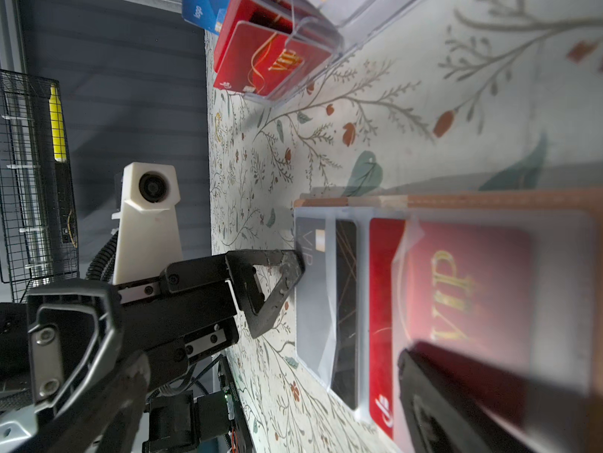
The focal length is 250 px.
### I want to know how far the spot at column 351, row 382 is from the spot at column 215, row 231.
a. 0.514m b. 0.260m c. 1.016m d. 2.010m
a

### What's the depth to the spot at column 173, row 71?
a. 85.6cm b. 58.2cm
b

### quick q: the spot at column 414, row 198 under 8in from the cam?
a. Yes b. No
a

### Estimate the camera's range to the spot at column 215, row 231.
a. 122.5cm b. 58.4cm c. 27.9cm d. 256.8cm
b

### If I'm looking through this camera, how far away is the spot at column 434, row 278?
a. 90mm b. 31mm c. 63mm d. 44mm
a

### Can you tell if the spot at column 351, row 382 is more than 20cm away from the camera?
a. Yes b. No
b

